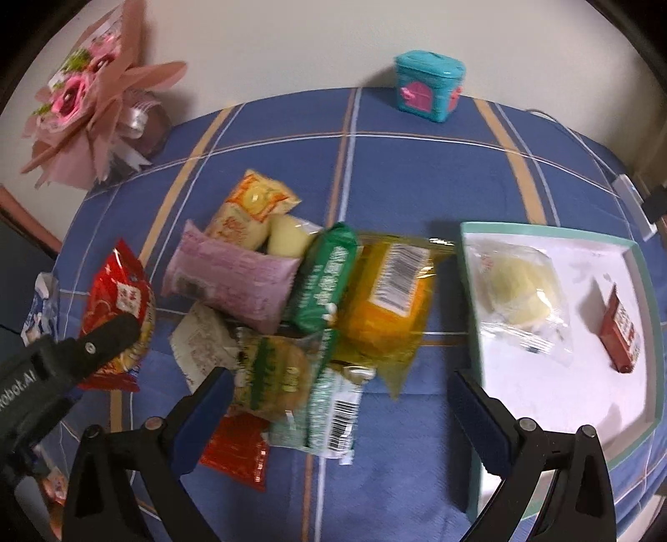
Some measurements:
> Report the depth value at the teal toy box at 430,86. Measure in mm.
That's 217 millimeters.
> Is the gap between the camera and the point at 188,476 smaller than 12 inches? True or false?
True.
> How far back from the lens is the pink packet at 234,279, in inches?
6.4 inches or so.
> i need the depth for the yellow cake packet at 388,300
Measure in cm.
14.7 centimeters, roughly.
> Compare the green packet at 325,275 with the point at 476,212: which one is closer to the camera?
That would be the green packet at 325,275.
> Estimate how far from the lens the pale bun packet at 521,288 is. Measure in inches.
About 5.5 inches.
